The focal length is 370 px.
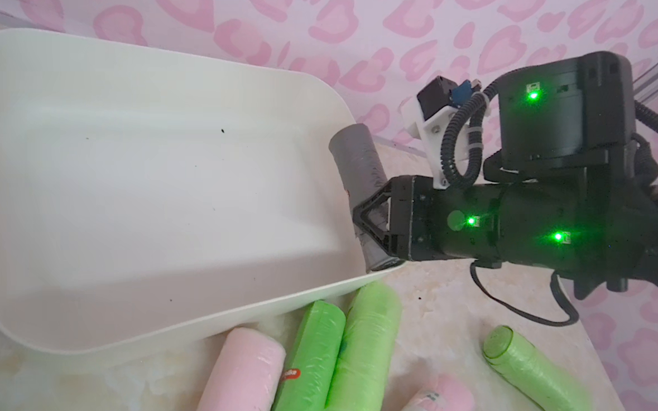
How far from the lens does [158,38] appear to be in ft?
1.509

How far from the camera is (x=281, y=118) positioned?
48.2 centimetres

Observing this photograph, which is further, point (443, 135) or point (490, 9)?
point (490, 9)

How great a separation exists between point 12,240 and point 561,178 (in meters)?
0.381

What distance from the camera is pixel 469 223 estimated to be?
10.08 inches

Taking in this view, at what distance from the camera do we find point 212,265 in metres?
0.352

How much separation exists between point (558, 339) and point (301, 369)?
486 millimetres

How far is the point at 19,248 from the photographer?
27.8 centimetres

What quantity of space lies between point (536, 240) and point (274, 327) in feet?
0.762

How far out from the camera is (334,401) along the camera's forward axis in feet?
0.992

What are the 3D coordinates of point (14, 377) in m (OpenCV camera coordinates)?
(-0.209, 0.108, 0.236)

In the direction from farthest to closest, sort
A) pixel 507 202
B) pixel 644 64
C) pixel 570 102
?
pixel 644 64
pixel 507 202
pixel 570 102

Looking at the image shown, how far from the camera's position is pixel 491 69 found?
23.73 inches

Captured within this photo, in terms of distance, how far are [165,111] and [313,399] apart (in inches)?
12.36

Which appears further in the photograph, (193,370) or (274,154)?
(274,154)

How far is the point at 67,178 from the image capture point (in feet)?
1.070

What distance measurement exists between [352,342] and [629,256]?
0.222m

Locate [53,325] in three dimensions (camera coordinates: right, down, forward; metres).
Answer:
(-0.202, 0.083, 0.263)

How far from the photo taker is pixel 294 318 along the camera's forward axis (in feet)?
1.194

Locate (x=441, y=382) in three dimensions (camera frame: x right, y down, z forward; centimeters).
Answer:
(10.9, 16.4, 36.4)

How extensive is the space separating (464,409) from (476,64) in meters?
0.458

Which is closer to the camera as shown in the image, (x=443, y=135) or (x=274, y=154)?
(x=443, y=135)

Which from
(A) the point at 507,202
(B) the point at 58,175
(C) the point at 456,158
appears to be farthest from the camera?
(B) the point at 58,175
